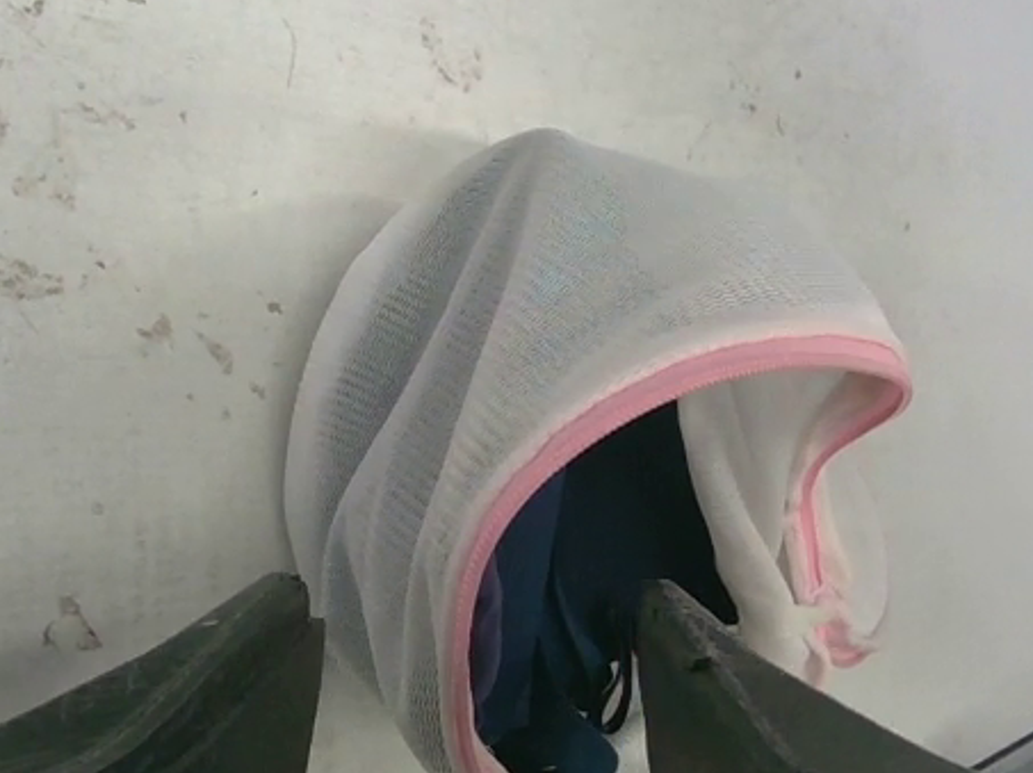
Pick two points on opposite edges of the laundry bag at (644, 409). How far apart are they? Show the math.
Actual size ≈ 12.0 cm
Edges: (404, 734), (790, 214)
Size in pixels = √((790 − 404)² + (734 − 214)²) = 648 px
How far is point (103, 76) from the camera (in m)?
0.231
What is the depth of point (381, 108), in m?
0.283
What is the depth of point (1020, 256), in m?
0.572
